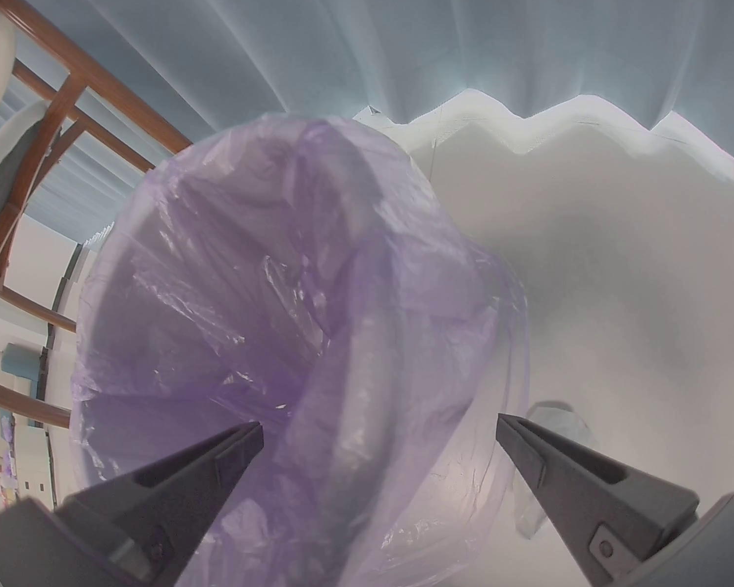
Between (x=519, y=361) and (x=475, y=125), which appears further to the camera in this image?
(x=475, y=125)

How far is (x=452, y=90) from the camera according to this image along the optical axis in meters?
0.361

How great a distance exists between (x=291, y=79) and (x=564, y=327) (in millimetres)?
533

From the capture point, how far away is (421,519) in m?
0.203

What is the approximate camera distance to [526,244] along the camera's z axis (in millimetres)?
274

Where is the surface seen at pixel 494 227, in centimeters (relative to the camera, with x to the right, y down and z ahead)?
(16.1, -8.4, 29.8)

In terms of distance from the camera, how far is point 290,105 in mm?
382

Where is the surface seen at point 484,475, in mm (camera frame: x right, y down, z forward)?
(113, 178, 201)

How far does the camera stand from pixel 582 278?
23.3 cm

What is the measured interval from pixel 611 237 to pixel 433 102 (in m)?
0.344

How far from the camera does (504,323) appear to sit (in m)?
0.250

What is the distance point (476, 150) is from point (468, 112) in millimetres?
116

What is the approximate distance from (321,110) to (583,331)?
1.748 feet

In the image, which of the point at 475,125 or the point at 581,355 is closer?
the point at 581,355

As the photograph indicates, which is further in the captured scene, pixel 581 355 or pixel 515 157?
pixel 515 157

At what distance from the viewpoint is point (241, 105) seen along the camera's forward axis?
448 mm

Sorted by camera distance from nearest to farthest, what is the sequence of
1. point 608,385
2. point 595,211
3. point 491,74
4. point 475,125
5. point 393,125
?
1. point 608,385
2. point 595,211
3. point 491,74
4. point 475,125
5. point 393,125

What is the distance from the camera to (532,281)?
0.838 ft

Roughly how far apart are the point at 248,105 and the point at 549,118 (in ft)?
1.950

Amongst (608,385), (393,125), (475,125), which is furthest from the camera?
(393,125)

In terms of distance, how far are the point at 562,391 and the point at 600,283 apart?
0.131m

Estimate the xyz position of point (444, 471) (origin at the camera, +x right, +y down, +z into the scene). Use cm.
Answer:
(7.6, 17.9, 21.6)

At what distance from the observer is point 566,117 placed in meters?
0.316
